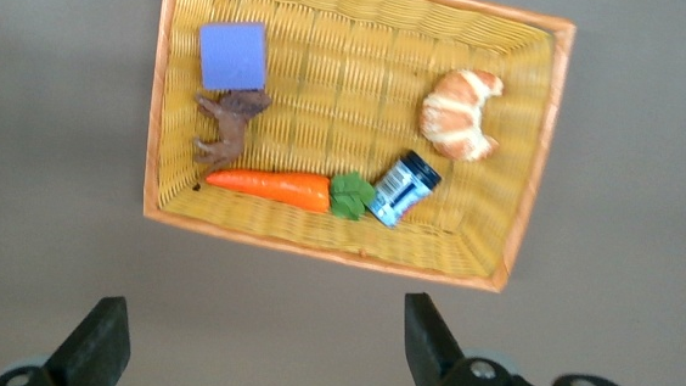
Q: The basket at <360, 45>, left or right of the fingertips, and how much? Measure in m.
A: Maybe 0.080 m to the right.
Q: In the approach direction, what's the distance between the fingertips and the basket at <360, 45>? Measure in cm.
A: 35.8 cm or so.
